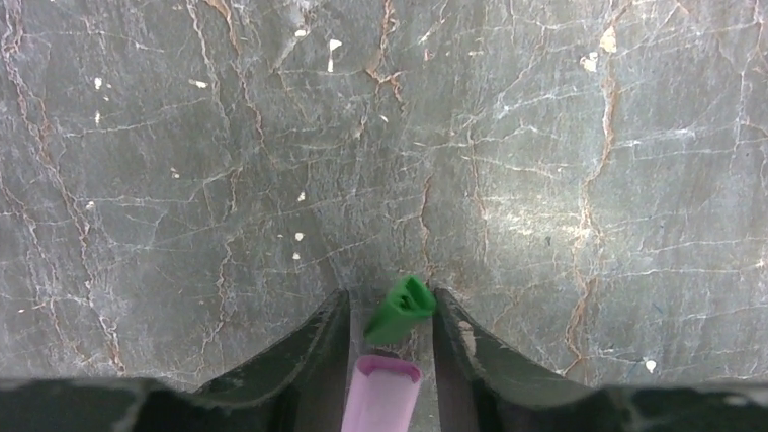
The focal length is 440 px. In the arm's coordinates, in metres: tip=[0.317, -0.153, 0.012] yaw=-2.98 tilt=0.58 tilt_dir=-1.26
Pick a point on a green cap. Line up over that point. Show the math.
Green cap: pixel (409, 306)
Where the gripper would land: (390, 298)
Error right in the image ≈ 0.006 m
Error up in the image ≈ -0.001 m
Image right, in the arm's axes = (cos(yaw), sin(yaw)) = (cos(-2.98), sin(-2.98)) = (-0.987, -0.161)
Image up, in the arm's axes = (-sin(yaw), cos(yaw)) = (0.161, -0.987)
Move = error right × image right + error up × image up = 0.006 × (-0.987, -0.161) + (-0.001) × (0.161, -0.987) = (-0.006, 0.000) m
Goal = tip + move = (0.317, -0.153) + (-0.006, 0.000) = (0.311, -0.153) m
Length of the move = √((-0.006)² + 0.000²) = 0.006 m
Lined up before moving (within 0.02 m)? 0.006 < 0.02, so yes
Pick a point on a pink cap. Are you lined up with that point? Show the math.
Pink cap: pixel (388, 378)
Where the gripper would land: (390, 298)
Error right in the image ≈ 0.000 m
Error up in the image ≈ -0.023 m
Image right, in the arm's axes = (cos(yaw), sin(yaw)) = (cos(-2.98), sin(-2.98)) = (-0.987, -0.161)
Image up, in the arm's axes = (-sin(yaw), cos(yaw)) = (0.161, -0.987)
Move = error right × image right + error up × image up = 0.000 × (-0.987, -0.161) + (-0.023) × (0.161, -0.987) = (-0.004, 0.023) m
Goal = tip + move = (0.317, -0.153) + (-0.004, 0.023) = (0.313, -0.130) m
Length of the move = √((-0.004)² + 0.023²) = 0.023 m
Lined up (within 0.02 m)? 0.023 ≥ 0.02, so no
